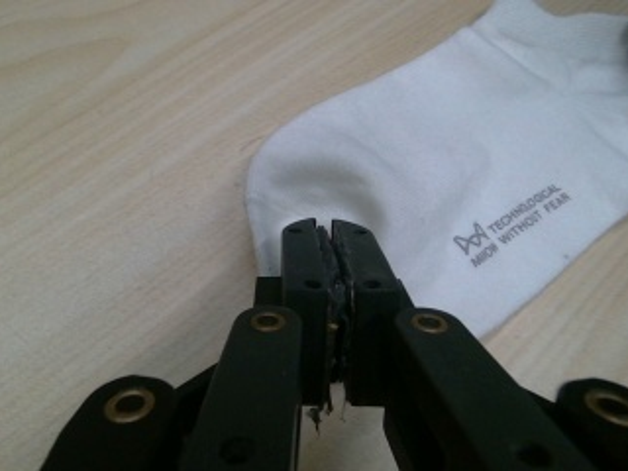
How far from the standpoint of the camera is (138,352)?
4.05 inches

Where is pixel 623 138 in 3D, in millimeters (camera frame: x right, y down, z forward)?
(108, -34, 155)

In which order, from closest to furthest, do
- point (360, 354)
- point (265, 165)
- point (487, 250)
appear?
point (360, 354), point (265, 165), point (487, 250)

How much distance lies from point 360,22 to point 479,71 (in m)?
0.05

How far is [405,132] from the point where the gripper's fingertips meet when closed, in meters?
0.05

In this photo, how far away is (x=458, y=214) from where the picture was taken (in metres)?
0.13

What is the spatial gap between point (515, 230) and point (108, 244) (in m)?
0.12

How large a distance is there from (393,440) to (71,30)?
0.518 ft

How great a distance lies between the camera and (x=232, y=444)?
0.05 meters

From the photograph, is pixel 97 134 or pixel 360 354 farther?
pixel 97 134

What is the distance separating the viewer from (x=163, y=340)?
0.344ft

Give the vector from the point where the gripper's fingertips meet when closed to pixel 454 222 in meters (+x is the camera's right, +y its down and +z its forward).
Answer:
(0.037, -0.011, 0.009)

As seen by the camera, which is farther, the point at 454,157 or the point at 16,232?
the point at 454,157

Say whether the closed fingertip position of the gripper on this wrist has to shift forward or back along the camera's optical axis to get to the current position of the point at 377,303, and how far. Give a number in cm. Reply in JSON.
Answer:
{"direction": "back", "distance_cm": 3.7}

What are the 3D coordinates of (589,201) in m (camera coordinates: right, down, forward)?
(0.089, -0.011, 0.142)

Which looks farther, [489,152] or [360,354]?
[489,152]

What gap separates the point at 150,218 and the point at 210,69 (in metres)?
0.06

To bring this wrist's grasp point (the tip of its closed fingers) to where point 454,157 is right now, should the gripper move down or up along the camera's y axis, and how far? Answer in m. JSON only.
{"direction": "up", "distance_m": 0.031}

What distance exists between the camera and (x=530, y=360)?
11.8 cm

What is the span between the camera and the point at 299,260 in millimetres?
85

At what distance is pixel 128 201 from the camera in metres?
0.12

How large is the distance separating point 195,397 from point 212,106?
0.10 metres

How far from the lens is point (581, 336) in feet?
0.40

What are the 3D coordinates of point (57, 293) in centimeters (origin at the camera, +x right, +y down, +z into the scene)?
(-6.6, 1.5, 10.5)

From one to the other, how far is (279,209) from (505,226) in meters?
0.07

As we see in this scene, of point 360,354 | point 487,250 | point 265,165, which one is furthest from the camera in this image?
point 487,250

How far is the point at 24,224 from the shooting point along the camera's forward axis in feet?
0.36
